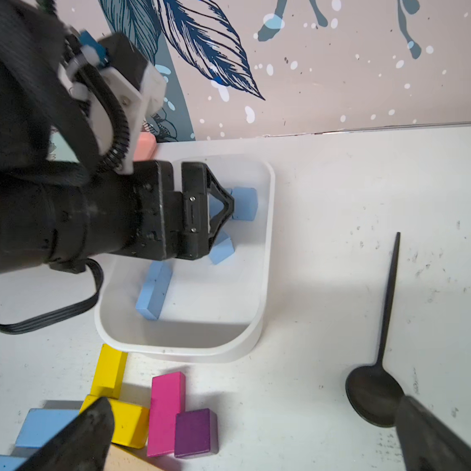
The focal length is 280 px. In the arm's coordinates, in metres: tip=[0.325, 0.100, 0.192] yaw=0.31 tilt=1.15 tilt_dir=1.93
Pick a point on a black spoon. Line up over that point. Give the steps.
Black spoon: at (373, 398)
Where the gripper would land: (280, 462)
Error right in the image ≈ 0.081 m
Error up in the image ≈ 0.040 m
Image right, in the arm's axes = (cos(yaw), sin(yaw)) = (cos(0.31), sin(0.31)) = (0.952, 0.305)
Image up, in the arm's axes = (-sin(yaw), cos(yaw)) = (-0.305, 0.952)
Move = error right * image right + error up * image up = 0.081 * (0.952, 0.305) + 0.040 * (-0.305, 0.952) = (0.065, 0.063) m
Goal = tip + move = (0.325, 0.100) + (0.065, 0.063) = (0.390, 0.163) m
Distance to move = sqrt(0.065^2 + 0.063^2) = 0.091 m
Already lined up (within 0.02 m)? 0.091 >= 0.02, so no
